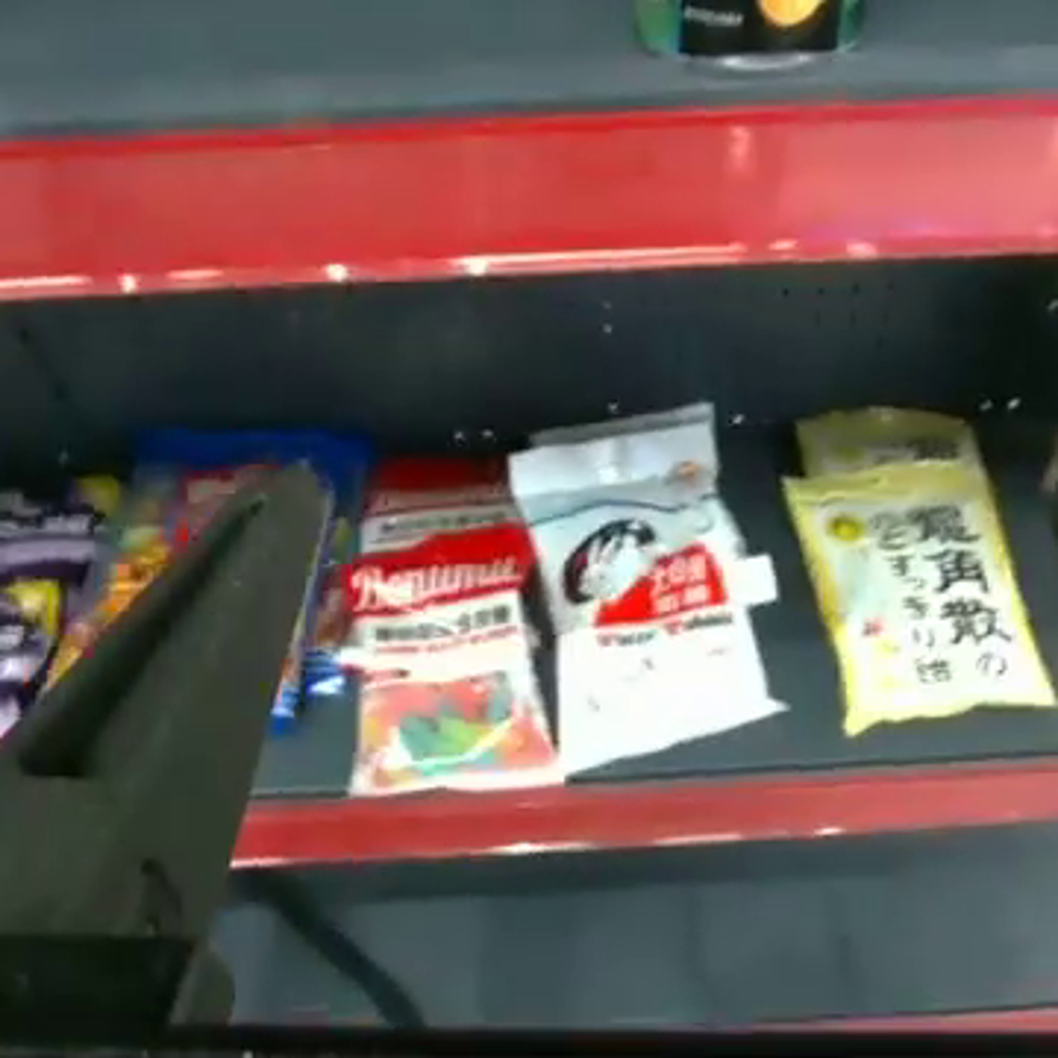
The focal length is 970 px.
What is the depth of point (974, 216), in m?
0.27
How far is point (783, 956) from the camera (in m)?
0.88
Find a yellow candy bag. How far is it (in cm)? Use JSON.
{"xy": [900, 530], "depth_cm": 65.4}
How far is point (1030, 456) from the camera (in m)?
0.72
